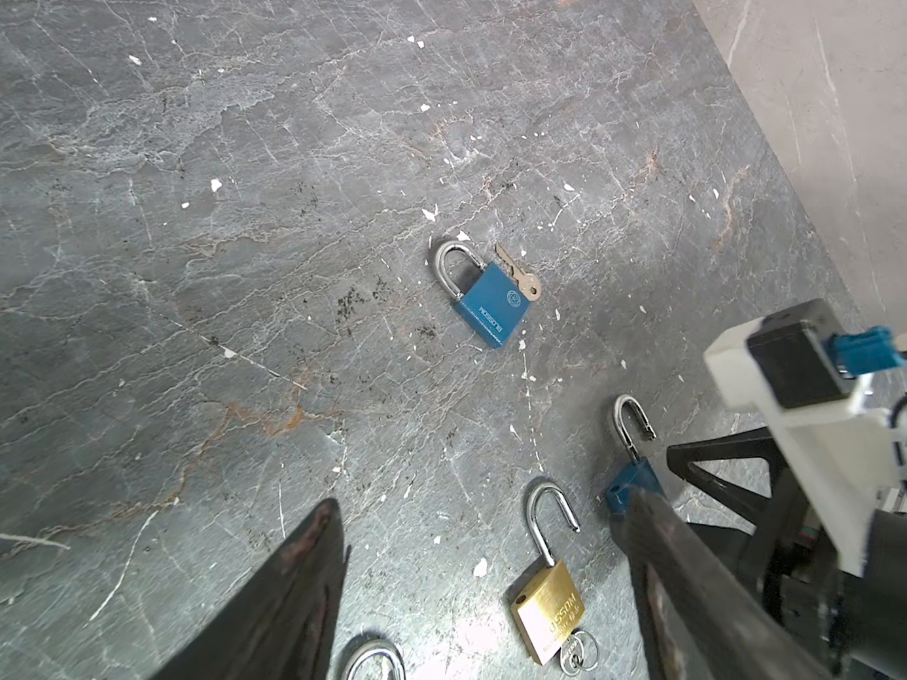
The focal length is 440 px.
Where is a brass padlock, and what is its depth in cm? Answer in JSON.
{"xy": [550, 604], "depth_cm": 21.9}
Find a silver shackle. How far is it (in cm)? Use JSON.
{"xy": [541, 487], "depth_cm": 24.4}
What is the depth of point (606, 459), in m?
0.277
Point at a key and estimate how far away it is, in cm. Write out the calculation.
Pixel: (528, 283)
Endpoints: (494, 247), (538, 295)
Apparent span = sqrt((538 - 494)^2 + (295 - 247)^2) = 65 px
Physical span: about 4.1 cm
Distance from the camera = focal length * physical span / apparent span = 440 * 4.1 / 65 = 27.8 cm
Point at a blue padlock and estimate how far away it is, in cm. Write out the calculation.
Pixel: (493, 307)
Endpoints: (456, 310), (498, 267)
Apparent span = sqrt((498 - 456)^2 + (310 - 267)^2) = 60 px
Physical span: about 3.6 cm
Distance from the camera = focal length * physical span / apparent span = 440 * 3.6 / 60 = 26.4 cm
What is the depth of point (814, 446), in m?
0.174
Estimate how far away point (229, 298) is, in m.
0.201
